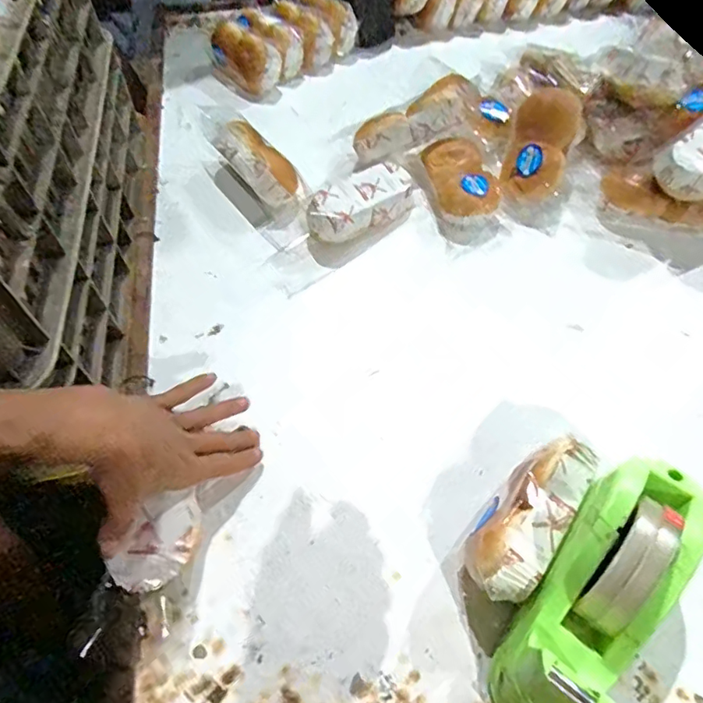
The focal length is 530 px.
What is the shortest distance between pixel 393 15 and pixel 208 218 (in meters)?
0.534

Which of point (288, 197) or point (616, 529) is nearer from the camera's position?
point (616, 529)

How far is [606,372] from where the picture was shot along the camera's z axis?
1.802 ft

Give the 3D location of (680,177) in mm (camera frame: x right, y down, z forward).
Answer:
(368, -195, 596)

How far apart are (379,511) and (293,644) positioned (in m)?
0.127

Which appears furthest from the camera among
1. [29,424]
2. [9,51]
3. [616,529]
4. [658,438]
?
[658,438]

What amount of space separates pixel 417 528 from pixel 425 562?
2.9 cm

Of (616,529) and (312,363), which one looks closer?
(616,529)

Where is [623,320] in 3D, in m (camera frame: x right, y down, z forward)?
(0.299, -0.034, 0.586)

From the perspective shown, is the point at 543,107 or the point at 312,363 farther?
the point at 543,107

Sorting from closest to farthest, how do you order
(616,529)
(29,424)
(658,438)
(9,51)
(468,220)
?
(29,424) < (616,529) < (9,51) < (658,438) < (468,220)

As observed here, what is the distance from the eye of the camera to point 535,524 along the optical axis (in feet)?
1.324

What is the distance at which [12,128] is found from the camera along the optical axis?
43.5 cm

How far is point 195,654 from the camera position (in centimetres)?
42.5

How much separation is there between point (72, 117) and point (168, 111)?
331 millimetres

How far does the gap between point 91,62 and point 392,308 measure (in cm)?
47.8

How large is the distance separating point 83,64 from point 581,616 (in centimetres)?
74.8

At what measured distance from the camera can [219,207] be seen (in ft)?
2.295

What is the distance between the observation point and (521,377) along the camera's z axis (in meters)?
0.545

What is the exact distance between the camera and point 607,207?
2.157 feet

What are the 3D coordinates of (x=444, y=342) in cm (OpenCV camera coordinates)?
(10.1, -1.0, 57.6)

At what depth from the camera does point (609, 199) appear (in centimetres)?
65.5

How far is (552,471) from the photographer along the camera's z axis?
1.385 feet
